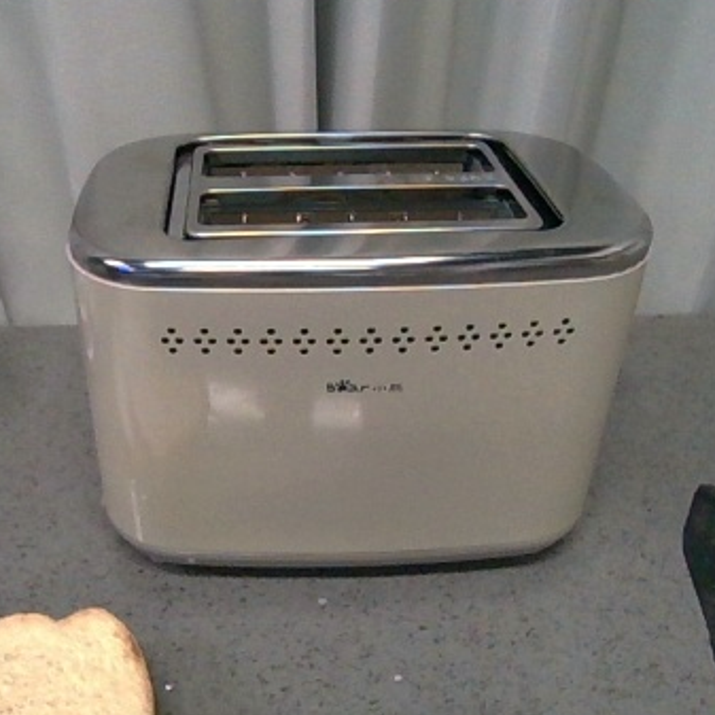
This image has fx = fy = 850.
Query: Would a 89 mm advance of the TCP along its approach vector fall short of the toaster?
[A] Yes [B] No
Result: A
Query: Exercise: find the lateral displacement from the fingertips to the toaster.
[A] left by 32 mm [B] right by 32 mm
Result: B
